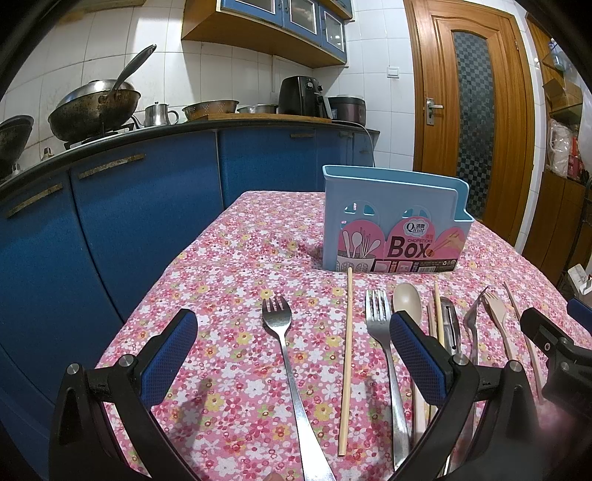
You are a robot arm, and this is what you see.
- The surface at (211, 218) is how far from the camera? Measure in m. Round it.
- Approximately 0.58 m.
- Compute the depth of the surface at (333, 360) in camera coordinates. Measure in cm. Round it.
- 15 cm.
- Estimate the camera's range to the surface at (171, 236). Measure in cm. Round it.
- The camera is 49 cm from the surface at (171, 236).
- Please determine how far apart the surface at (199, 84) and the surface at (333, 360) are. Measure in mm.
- About 1206 mm apart.
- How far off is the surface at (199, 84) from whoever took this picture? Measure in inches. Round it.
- The surface at (199, 84) sits about 32 in away.
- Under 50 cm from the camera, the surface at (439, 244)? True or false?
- true
